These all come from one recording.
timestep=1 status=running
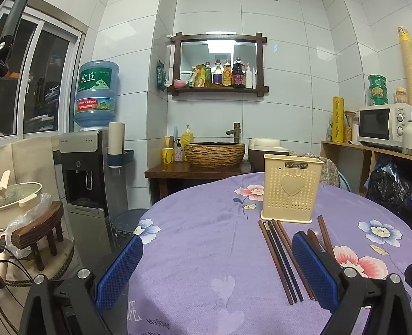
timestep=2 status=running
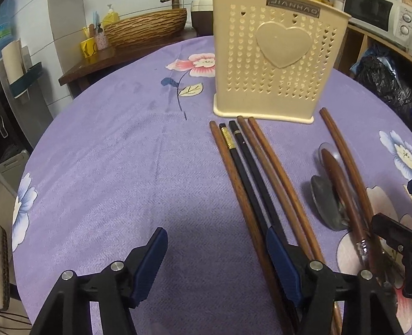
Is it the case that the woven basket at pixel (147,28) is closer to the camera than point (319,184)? Nope
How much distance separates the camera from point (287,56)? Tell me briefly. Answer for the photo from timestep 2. Looks like 14.9 cm.
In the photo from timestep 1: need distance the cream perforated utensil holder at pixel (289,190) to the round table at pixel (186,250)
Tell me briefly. 26.3 cm or so.
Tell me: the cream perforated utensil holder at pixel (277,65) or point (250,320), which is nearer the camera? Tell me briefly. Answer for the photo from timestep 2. Point (250,320) is the nearer one.
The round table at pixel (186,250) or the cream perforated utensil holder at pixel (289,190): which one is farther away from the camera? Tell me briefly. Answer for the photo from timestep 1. The cream perforated utensil holder, it's more distant.
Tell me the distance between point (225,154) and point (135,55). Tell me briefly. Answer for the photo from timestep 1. Just about 86.8 cm.
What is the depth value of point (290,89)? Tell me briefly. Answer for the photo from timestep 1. Its depth is about 130.9 cm.
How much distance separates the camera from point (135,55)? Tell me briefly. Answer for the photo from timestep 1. Point (135,55) sits about 97.9 cm away.
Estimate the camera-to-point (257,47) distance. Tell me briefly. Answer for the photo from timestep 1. Maybe 124.6 cm.
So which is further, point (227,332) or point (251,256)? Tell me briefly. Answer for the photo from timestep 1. I'd go with point (251,256).
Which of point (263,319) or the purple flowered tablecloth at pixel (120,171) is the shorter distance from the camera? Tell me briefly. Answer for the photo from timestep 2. It's point (263,319).
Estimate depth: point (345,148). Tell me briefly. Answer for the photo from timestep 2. I'd estimate 17.4 cm.
